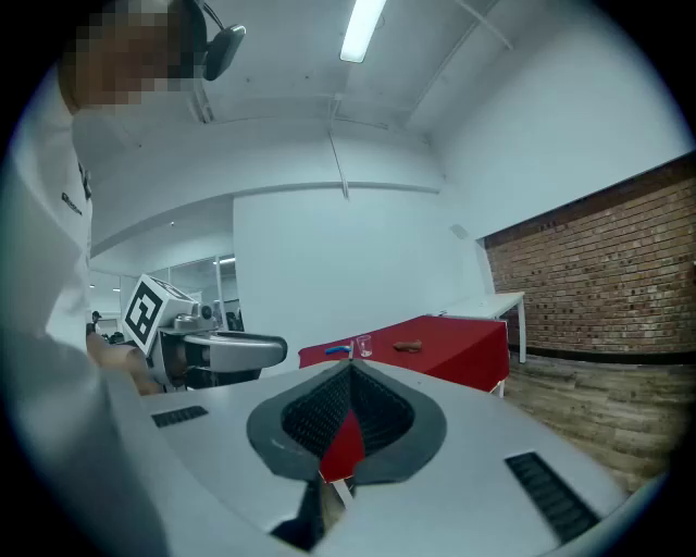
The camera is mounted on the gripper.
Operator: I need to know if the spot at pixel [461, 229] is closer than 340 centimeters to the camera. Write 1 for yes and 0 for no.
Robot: 1
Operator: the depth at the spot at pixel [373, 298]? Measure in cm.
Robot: Roughly 141.3 centimeters
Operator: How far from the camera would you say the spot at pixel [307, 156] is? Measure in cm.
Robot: Roughly 139.4 centimeters
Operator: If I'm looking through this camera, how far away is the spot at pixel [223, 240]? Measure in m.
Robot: Roughly 2.782 meters
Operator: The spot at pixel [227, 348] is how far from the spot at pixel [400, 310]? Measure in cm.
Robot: Roughly 146.6 centimeters
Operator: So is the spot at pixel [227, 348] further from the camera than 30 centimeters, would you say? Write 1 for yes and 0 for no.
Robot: 0
